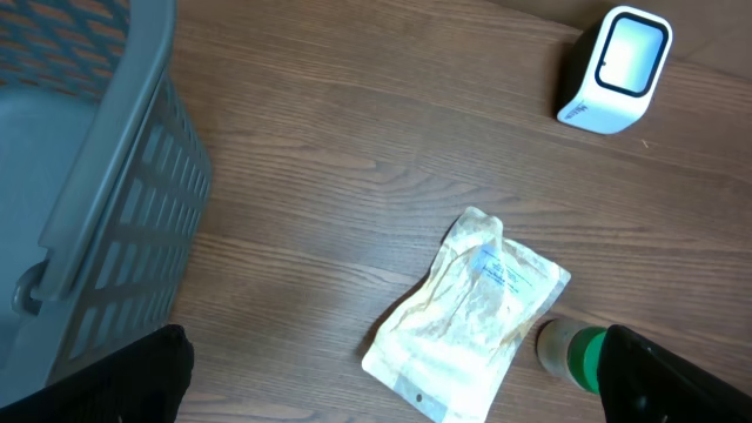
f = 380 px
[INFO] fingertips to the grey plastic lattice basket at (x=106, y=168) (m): left: 0.11, up: 0.02, forward: 0.08
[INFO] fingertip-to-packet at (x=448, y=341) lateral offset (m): right: 0.08
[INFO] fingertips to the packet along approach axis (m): 0.24
